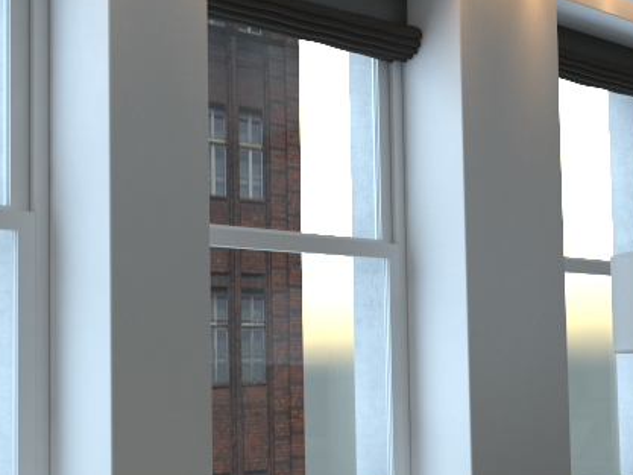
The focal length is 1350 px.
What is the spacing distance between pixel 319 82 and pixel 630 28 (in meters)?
1.98

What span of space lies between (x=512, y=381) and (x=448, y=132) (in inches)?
42.4

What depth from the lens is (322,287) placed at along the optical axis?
5.34m

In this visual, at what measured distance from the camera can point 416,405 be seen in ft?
18.4

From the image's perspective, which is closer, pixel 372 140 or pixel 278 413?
pixel 278 413

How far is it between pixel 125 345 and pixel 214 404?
0.75m

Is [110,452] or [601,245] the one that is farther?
[601,245]

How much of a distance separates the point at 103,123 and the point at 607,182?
3410 mm

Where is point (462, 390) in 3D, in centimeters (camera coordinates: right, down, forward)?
(59, 62, 544)

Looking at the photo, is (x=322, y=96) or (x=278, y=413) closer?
(x=278, y=413)

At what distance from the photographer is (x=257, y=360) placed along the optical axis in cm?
507

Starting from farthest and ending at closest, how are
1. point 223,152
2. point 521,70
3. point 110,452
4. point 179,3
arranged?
1. point 521,70
2. point 223,152
3. point 179,3
4. point 110,452

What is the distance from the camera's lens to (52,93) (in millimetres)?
4516

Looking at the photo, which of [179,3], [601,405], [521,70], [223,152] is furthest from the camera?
[601,405]

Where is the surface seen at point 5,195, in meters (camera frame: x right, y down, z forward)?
(-0.99, -0.13, 4.43)

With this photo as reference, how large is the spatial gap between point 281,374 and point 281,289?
1.07ft

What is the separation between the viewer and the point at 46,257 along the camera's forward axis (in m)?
4.47

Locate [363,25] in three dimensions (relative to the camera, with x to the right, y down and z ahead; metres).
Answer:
(0.19, -0.86, 5.46)

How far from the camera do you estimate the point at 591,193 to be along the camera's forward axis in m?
6.81

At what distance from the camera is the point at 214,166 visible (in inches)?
199

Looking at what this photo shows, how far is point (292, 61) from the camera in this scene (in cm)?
539

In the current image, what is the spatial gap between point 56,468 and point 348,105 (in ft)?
6.60

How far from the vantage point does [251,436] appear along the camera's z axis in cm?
501
